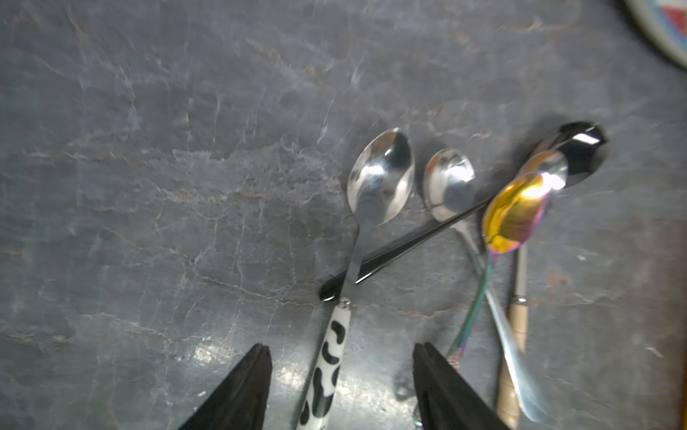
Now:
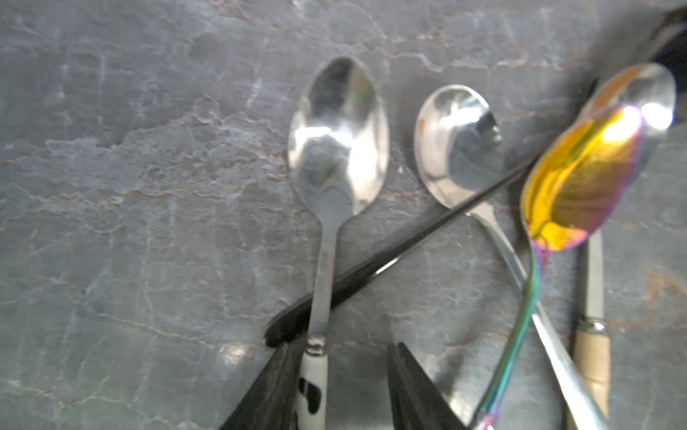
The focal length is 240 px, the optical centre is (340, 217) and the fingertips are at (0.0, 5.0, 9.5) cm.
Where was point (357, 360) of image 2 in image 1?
[378, 317]
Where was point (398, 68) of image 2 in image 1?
[414, 131]
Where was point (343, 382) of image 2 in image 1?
[368, 331]
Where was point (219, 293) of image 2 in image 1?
[290, 267]
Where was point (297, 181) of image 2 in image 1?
[354, 198]
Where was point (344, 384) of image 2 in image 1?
[369, 332]
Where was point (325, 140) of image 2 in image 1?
[377, 176]
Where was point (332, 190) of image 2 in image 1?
[373, 205]
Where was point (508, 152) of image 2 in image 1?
[477, 191]
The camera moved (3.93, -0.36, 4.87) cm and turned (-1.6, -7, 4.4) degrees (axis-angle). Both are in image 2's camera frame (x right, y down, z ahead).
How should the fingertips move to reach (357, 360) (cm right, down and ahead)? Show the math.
In image 1: (378, 317)
Lens distortion: small
With the camera's turn undone = (378, 317) rotated by (1.6, 7, -4.4) degrees = (416, 308)
Disparity in x = 416 - 357 = 59 px
Pixels from centre = 416 - 340 = 76 px
Depth = (focal length · move right - pixels from centre · move ahead) / disparity = (240 · 3.93 - 76 · 4.87) / 59 = (943.2 - 370.12) / 59 = 573.08 / 59 = 9.7 cm
Right of the camera ≈ 0.7 cm
Down from the camera ≈ 5.4 cm
Offset = (right, down, depth) - fingertips = (0.7, 5.4, 9.7) - (0.0, 5.0, 9.5) = (0.7, 0.4, 0.2) cm
If I closed now, would that point be between the fingertips? yes
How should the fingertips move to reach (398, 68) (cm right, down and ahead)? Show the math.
In image 1: (414, 131)
Lens distortion: small
With the camera's turn undone = (414, 131) rotated by (1.6, 7, -4.4) degrees = (441, 112)
Disparity in y = 112 - 68 = 44 px
Pixels from centre = 112 - 217 = -105 px
Depth = (focal length · move down - pixels from centre · move ahead) / disparity = (240 · (-0.36) - (-105) · 4.87) / 44 = (-86.4 - (-511.35)) / 44 = 424.95 / 44 = 9.7 cm
Right of the camera ≈ 2.3 cm
Down from the camera ≈ -5.6 cm
Offset = (right, down, depth) - fingertips = (2.3, -5.6, 9.7) - (0.0, 5.0, 9.5) = (2.3, -10.6, 0.2) cm
If I closed now, would that point be between the fingertips? no
